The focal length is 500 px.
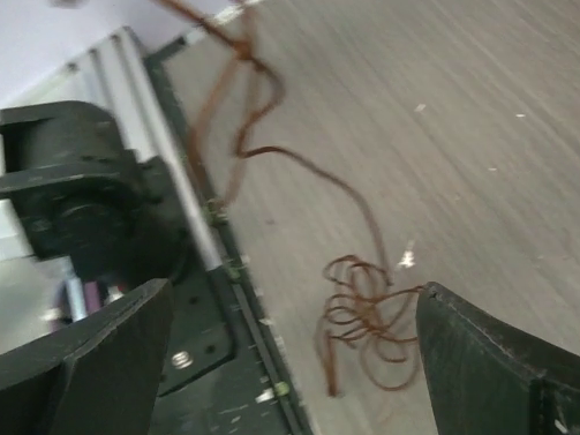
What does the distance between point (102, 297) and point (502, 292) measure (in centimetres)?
29.4

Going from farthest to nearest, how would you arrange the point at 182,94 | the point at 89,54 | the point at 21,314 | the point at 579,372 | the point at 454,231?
the point at 89,54
the point at 182,94
the point at 21,314
the point at 454,231
the point at 579,372

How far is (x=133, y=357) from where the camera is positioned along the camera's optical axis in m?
0.116

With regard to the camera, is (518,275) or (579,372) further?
(518,275)

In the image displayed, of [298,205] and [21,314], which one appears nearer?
[298,205]

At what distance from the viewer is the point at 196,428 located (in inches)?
12.38

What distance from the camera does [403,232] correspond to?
0.327 metres

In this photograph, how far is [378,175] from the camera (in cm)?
35.5

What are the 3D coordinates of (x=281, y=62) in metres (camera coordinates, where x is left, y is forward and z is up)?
(0.007, 0.446, 0.137)

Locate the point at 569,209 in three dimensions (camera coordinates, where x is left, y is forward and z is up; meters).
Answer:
(-0.168, 0.294, 0.005)

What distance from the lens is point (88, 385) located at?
0.304 ft

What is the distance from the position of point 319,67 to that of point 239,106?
77 millimetres

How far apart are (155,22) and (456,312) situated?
550mm

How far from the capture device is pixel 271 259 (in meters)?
0.356

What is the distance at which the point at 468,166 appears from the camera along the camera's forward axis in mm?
332

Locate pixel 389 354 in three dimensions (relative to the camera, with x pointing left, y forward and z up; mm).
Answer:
(-60, 294, -82)

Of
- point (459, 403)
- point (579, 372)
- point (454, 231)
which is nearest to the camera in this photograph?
point (579, 372)

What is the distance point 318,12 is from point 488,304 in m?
0.306

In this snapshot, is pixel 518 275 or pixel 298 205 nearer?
pixel 518 275

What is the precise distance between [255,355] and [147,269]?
92 mm

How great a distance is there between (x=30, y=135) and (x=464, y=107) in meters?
0.280

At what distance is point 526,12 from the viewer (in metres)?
0.373

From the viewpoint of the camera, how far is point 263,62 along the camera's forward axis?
45.5 cm
